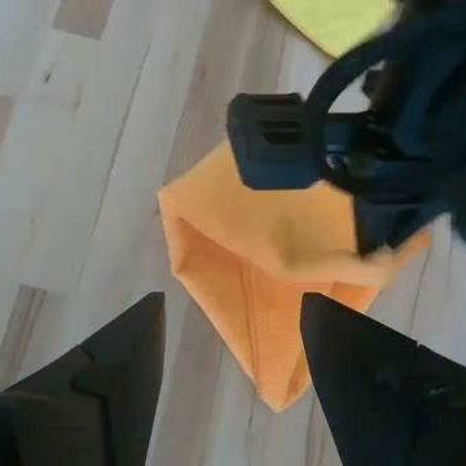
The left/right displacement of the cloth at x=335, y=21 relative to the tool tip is 12.4 cm to the right.
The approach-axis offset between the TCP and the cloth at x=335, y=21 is 35.1 cm.
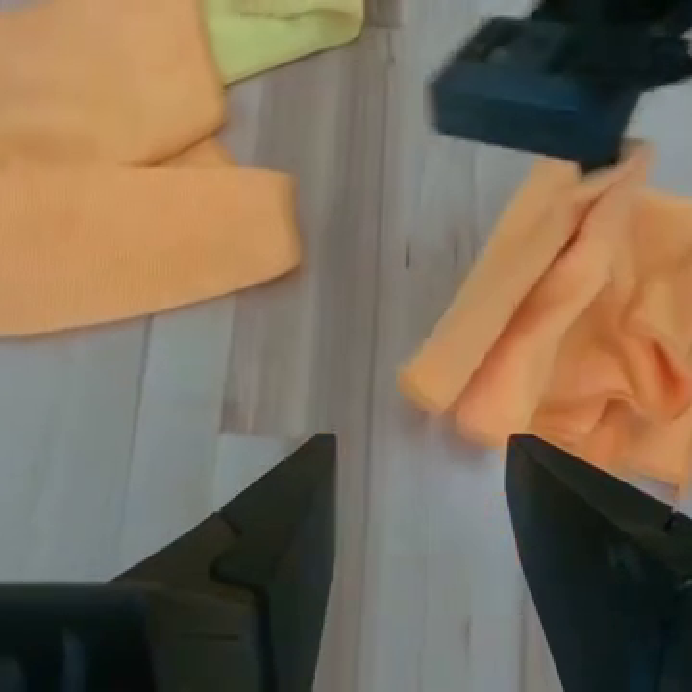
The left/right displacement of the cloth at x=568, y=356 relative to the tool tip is 9.0 cm to the right.
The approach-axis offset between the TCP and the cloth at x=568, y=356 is 19.3 cm.
